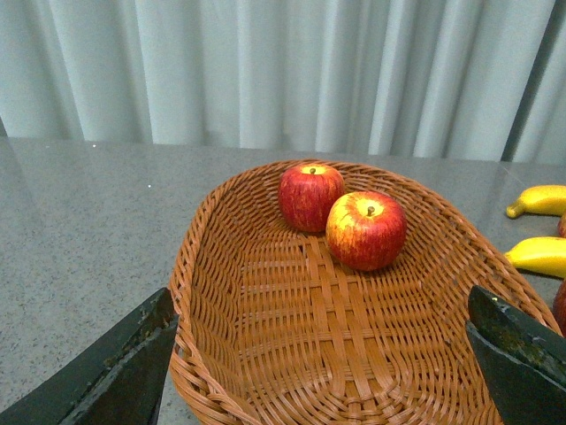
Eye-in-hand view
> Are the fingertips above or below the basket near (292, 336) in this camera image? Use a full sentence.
In the camera image, the fingertips are above the basket near (292, 336).
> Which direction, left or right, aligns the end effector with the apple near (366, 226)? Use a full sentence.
In the photo, the apple near (366, 226) is found to the right of the gripper.
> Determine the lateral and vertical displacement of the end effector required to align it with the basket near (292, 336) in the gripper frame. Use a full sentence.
It's 0.1 inches to the left and 5.4 inches down in the gripper's frame.
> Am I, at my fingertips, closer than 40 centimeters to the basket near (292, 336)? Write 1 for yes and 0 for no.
1
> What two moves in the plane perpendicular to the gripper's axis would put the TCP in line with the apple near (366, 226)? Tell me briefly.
It's 2.4 inches to the right and 3.3 inches down.
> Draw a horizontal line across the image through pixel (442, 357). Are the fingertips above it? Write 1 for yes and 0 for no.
1.
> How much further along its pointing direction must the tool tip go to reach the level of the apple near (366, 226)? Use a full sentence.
The forward distance from the fingertips along the tool axis to the apple near (366, 226) is 6.8 inches.
